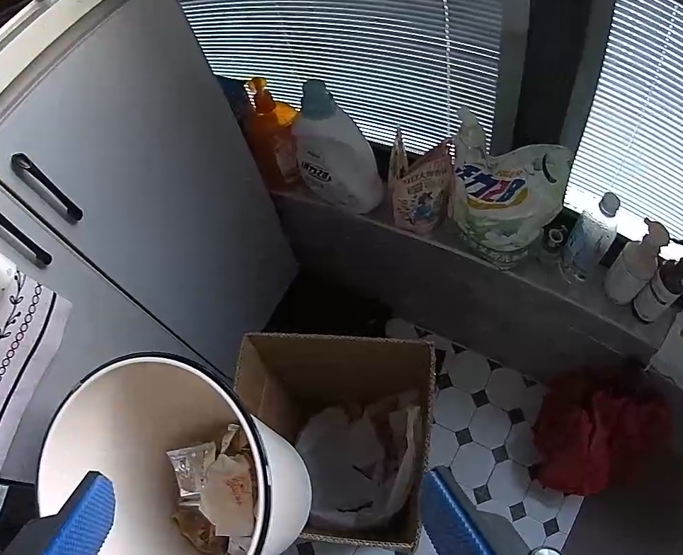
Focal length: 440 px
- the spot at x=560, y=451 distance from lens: 0.745 m
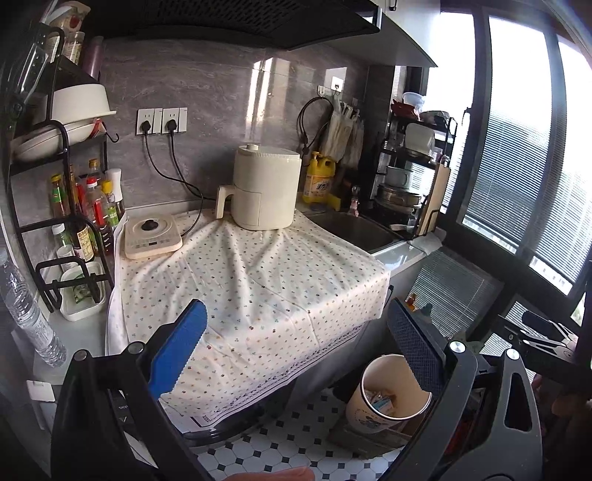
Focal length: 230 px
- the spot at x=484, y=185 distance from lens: 0.721 m
